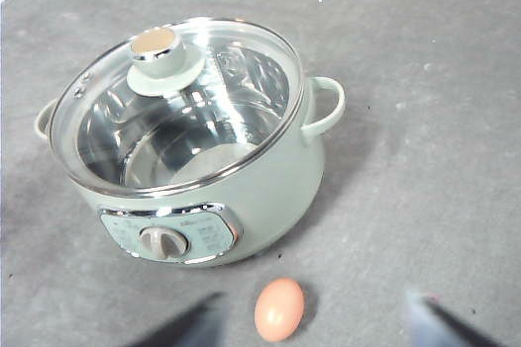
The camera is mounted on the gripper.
Input: does the gripper need to shift right to line up with the lid at x=176, y=108
A: No B: Yes
Output: A
Input: the depth at the pot at x=185, y=133?
A: 1007 millimetres B: 511 millimetres C: 717 millimetres
Output: B
Input: Is the egg at x=280, y=301 left or right of the gripper, and by how much?
A: 38 millimetres right B: 38 millimetres left
Output: B
Input: Is the pot at x=185, y=133 sitting left or right of the fingertips?
A: left B: right
Output: A
Input: How far does the hand need to go straight ahead to be even with the egg at x=280, y=301?
A: 223 millimetres B: 103 millimetres
Output: A
Input: How far to go forward till I'm level with the lid at x=176, y=108?
A: 954 millimetres B: 604 millimetres C: 383 millimetres D: 1507 millimetres
Output: C
